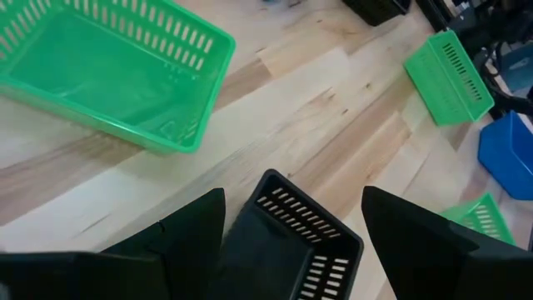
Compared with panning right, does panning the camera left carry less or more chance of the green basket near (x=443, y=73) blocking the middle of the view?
less

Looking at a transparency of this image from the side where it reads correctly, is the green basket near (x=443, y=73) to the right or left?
right

